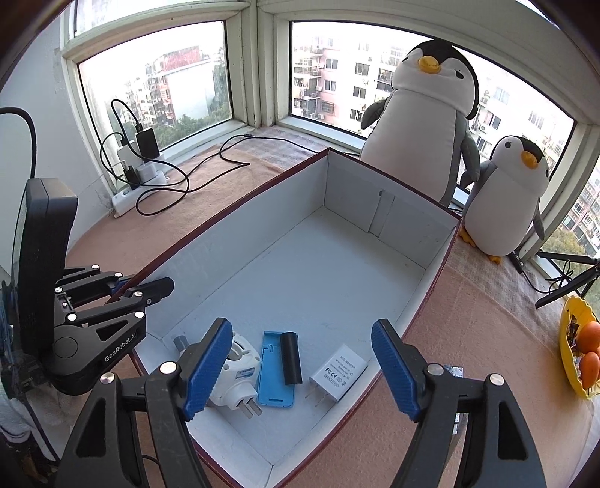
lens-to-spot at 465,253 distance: 12.3 inches
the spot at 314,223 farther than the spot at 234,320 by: 3.5 inches
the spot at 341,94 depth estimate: 17.0 inches
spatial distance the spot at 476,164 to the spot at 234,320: 15.9 inches
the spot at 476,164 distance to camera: 10.1 inches
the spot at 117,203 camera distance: 13.0 inches
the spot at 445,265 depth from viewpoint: 11.5 inches
